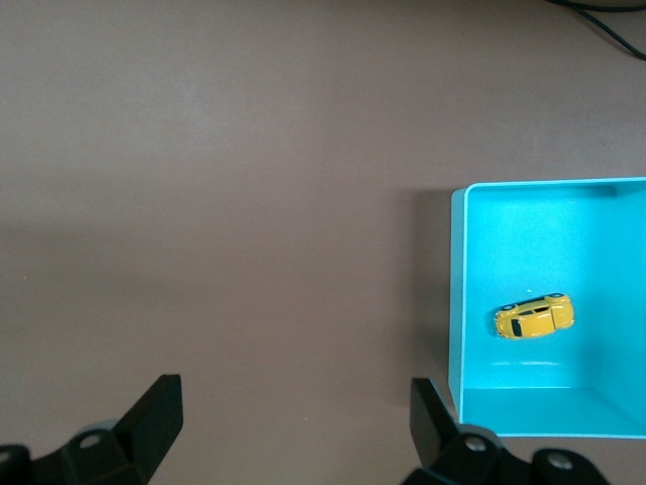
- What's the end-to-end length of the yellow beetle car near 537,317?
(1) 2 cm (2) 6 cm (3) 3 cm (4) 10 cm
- (4)
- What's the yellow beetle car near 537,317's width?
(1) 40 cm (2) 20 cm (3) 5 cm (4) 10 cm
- (3)
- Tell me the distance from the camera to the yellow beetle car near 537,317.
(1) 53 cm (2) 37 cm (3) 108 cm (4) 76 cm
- (1)
